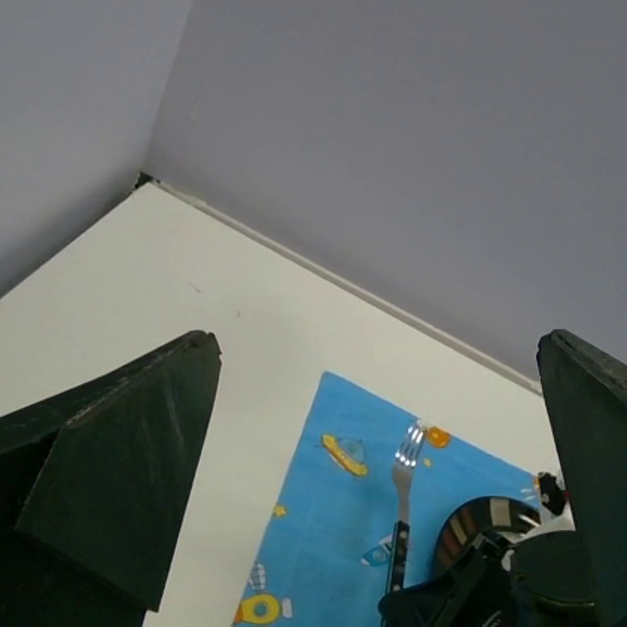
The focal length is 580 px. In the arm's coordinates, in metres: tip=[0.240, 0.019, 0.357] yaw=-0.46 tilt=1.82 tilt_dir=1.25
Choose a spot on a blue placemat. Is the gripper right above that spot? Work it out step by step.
Blue placemat: pixel (319, 568)
Spot straight below the gripper: below the picture
Offset right in the picture ≈ 0.123 m
Offset up in the picture ≈ 0.138 m
Picture right, in the arm's axes = (cos(yaw), sin(yaw)) = (cos(-0.46), sin(-0.46)) = (0.896, -0.444)
Picture up, in the arm's axes = (-sin(yaw), cos(yaw)) = (0.444, 0.896)
Move = offset right * picture right + offset up * picture up = 0.123 * (0.896, -0.444) + 0.138 * (0.444, 0.896) = (0.171, 0.069) m
New position = tip + move = (0.240, 0.019) + (0.171, 0.069) = (0.411, 0.088) m
Length of the move = sqrt(0.171^2 + 0.069^2) = 0.184 m
Lined up (within 0.02 m)? 0.184 >= 0.02, so no
